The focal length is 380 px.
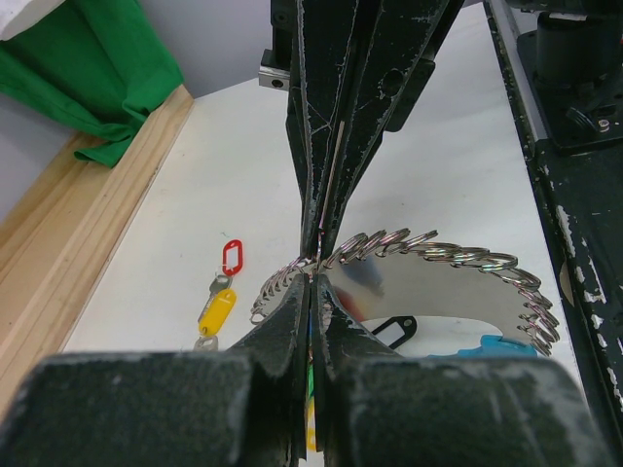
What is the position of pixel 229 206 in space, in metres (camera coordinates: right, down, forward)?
(-0.107, -0.031, 0.461)

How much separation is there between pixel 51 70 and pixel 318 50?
25.90 inches

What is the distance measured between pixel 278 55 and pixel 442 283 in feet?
0.43

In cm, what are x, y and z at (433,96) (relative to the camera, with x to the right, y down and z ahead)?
(13.4, -15.7, 43.7)

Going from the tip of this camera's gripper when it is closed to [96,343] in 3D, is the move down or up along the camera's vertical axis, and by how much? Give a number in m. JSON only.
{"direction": "down", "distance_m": 0.099}

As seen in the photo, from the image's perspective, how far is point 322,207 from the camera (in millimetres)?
158

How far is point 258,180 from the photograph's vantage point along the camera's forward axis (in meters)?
0.47

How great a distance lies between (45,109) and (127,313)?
440 millimetres

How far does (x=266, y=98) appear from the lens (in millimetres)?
609

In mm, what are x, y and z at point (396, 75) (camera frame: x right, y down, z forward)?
(28, -55, 133)

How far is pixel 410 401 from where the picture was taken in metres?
0.03

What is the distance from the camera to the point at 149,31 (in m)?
0.60

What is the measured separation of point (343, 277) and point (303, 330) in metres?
0.08

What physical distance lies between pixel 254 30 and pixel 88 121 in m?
0.33

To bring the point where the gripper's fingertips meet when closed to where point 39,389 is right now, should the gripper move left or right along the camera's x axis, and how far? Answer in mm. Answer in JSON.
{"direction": "left", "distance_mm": 21}

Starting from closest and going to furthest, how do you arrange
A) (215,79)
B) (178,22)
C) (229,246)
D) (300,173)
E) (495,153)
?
(300,173) → (495,153) → (229,246) → (178,22) → (215,79)

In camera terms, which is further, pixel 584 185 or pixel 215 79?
pixel 215 79

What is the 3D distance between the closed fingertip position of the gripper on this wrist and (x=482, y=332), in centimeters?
15.9

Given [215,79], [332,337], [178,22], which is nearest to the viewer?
[332,337]

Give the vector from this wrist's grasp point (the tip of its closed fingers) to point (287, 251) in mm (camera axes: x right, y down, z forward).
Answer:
(-27, -1, 224)

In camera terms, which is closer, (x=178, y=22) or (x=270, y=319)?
(x=270, y=319)

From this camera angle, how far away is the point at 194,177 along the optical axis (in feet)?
1.78

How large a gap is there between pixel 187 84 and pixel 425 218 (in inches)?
24.41

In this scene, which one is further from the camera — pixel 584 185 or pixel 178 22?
pixel 178 22

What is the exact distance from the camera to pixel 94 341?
0.40 m

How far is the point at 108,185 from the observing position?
510 mm

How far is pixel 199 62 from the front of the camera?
2.342 feet
